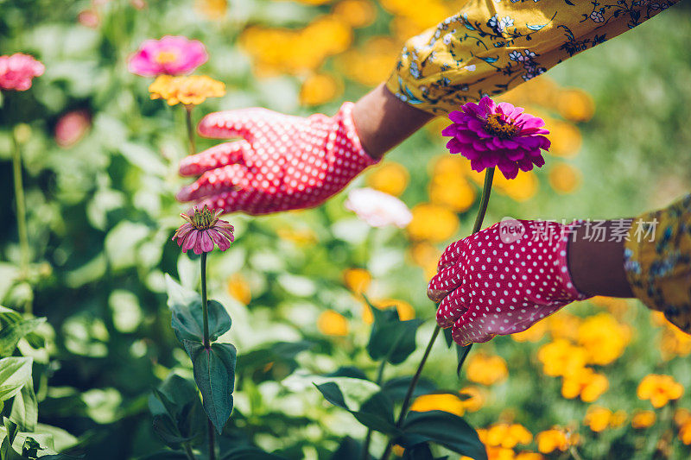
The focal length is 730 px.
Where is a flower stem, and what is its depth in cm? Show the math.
Pixel: (207, 345)
Opposite edges: (202, 252), (212, 459)
Apparent size = √((212 - 202)² + (459 - 252)²) = 207 px
Physical size ≈ 19.4 cm
Distance from the camera = focal length × physical size / apparent size = 730 × 19.4 / 207 = 68.4 cm
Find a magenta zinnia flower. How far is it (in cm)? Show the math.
Pixel: (497, 136)
Opposite edges: (446, 127), (548, 149)
Apparent size = √((548 - 446)² + (149 - 127)²) = 104 px
Physical size ≈ 9.2 cm
Distance from the camera = focal length × physical size / apparent size = 730 × 9.2 / 104 = 64.6 cm
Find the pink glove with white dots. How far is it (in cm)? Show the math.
Pixel: (274, 160)
Opposite edges: (180, 173), (362, 148)
Apparent size = √((362 - 180)² + (173 - 148)²) = 184 px
Physical size ≈ 21.5 cm
Distance from the camera = focal length × physical size / apparent size = 730 × 21.5 / 184 = 85.3 cm
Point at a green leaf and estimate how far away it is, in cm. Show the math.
Pixel: (214, 378)
Opposite edges: (211, 345), (222, 430)
Apparent size = √((222 - 211)² + (430 - 345)²) = 86 px
Physical size ≈ 8.0 cm
Distance from the camera = focal length × physical size / apparent size = 730 × 8.0 / 86 = 67.9 cm
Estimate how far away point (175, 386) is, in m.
0.78
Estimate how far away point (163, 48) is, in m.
0.92
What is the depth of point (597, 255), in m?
0.62
